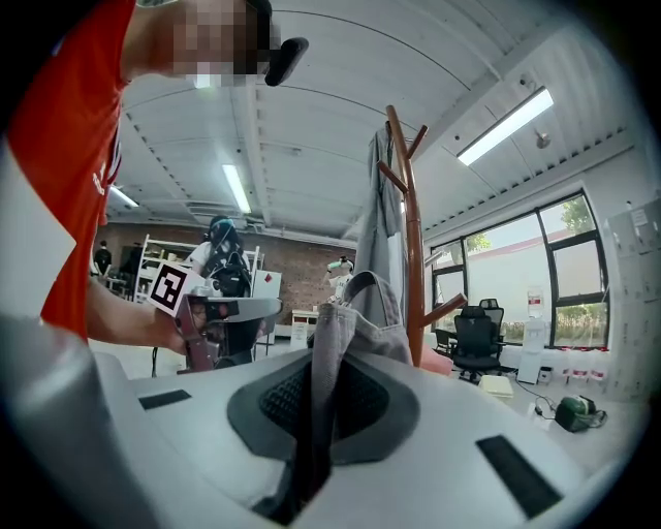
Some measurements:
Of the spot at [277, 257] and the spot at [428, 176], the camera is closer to the spot at [428, 176].
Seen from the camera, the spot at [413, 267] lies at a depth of 0.9 feet.
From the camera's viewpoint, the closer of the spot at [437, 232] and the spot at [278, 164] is the spot at [278, 164].
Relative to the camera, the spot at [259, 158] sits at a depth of 6.0 feet.
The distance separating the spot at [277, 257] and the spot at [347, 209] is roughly 6.8 feet.
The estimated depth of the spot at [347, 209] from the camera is 10.4 feet.
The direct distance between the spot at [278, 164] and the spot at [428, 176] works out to 7.6 feet.
